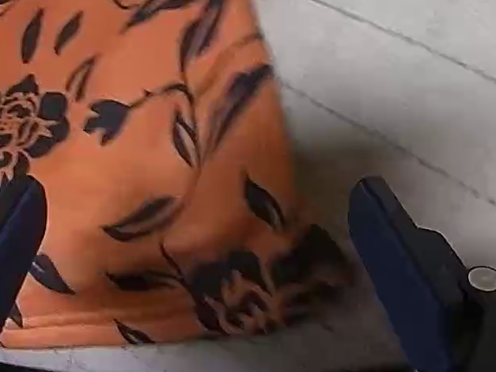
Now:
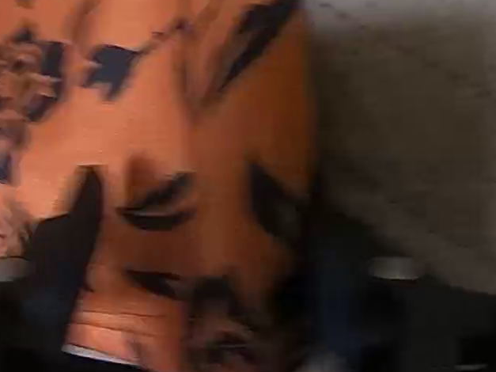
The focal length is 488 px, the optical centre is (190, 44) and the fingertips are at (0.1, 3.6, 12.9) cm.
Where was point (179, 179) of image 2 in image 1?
[159, 202]
